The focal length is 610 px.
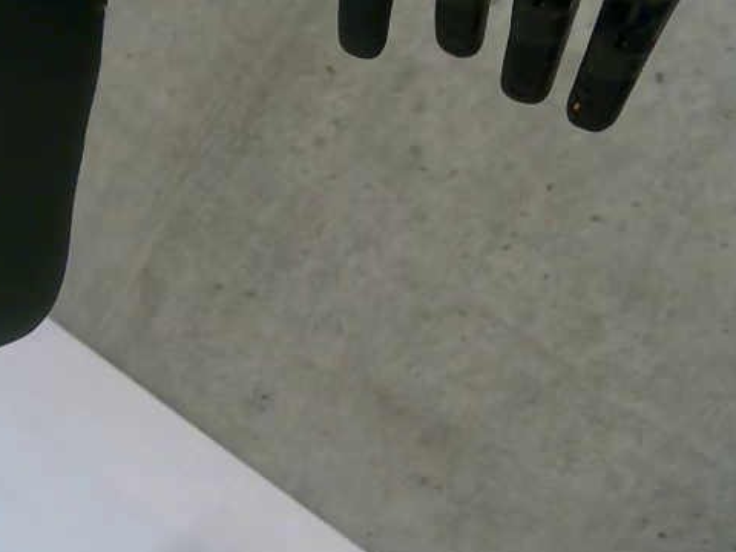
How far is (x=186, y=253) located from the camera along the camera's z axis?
691mm

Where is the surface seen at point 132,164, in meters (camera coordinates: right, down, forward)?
(-0.275, -0.130, 0.691)

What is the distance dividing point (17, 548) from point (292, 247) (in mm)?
379

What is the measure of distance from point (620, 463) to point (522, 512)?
116 mm

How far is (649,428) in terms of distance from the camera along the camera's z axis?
0.641m

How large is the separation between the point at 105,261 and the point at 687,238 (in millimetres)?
641

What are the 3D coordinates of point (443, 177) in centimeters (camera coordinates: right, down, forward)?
(8.0, -10.6, 64.7)

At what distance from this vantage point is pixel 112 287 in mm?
706

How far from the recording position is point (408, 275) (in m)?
0.660

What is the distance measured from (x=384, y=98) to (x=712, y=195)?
34.7 cm

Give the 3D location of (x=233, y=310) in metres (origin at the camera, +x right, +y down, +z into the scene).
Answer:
(-0.154, 0.039, 0.689)

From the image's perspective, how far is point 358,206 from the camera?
661 millimetres

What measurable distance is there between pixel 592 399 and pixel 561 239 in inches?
6.73

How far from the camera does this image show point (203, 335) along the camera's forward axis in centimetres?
69.6

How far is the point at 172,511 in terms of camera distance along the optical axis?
54.5 centimetres

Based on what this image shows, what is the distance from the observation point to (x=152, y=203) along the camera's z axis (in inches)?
27.23

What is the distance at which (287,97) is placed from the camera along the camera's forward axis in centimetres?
66.2

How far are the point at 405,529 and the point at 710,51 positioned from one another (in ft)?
1.943
